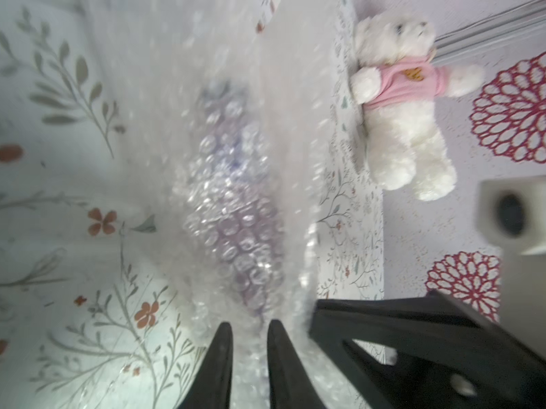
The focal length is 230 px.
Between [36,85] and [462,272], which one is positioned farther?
[462,272]

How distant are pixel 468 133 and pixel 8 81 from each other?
0.738 meters

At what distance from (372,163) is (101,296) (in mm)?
387

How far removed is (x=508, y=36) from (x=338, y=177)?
1.808ft

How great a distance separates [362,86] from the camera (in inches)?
14.84

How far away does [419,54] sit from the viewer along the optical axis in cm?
38.8

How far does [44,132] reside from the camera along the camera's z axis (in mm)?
75

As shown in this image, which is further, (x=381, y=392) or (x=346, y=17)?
(x=346, y=17)

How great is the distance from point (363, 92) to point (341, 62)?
0.057 m

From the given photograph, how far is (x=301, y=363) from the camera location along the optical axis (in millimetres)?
71

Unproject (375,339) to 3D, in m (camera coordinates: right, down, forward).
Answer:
(0.047, 0.060, 0.112)

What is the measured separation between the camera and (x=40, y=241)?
7.4cm

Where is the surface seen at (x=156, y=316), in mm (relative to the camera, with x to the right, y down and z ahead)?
(-56, 50, 106)

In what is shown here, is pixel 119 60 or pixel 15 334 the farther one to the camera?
pixel 119 60

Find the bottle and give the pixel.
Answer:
(236, 197)

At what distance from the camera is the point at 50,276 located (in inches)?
2.98

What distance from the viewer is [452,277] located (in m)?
0.558

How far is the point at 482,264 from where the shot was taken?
1.753 ft
